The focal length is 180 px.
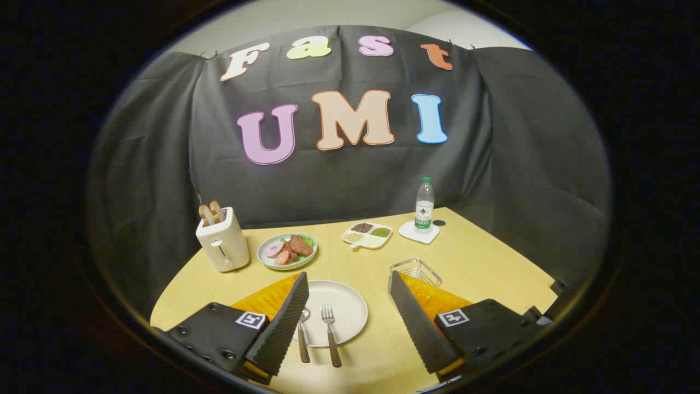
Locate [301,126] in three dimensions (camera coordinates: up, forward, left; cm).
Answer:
(39.8, 70.7, 23.4)

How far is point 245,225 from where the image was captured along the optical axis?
82.6 centimetres

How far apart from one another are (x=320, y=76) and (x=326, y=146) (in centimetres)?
41.9

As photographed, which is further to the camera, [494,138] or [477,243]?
[494,138]

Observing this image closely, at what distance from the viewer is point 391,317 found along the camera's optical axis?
0.286 metres

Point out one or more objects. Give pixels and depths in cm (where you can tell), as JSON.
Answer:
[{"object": "wire cutlery holder", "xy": [416, 271]}, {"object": "white toaster", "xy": [223, 241], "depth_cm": 41.0}, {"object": "spoon", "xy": [301, 334], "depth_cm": 24.1}, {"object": "fork", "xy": [330, 329], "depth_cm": 25.8}, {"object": "white plate", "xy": [345, 304], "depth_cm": 33.0}, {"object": "water bottle", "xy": [424, 206]}]

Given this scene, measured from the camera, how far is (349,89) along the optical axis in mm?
670

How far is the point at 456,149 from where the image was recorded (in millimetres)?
801

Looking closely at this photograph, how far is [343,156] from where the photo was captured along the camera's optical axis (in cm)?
78.2

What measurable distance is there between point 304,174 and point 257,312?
76.6 centimetres

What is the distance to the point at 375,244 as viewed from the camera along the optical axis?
57.1cm

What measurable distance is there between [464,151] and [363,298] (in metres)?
0.927

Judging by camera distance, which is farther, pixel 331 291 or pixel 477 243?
pixel 477 243

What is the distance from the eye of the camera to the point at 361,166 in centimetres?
80.8

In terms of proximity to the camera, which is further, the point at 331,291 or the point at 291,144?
the point at 291,144

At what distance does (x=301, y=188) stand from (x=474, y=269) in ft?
2.543

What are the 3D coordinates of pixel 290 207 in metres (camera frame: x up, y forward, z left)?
(-0.015, 0.828, 0.303)

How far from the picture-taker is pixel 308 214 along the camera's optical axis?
2.795 ft
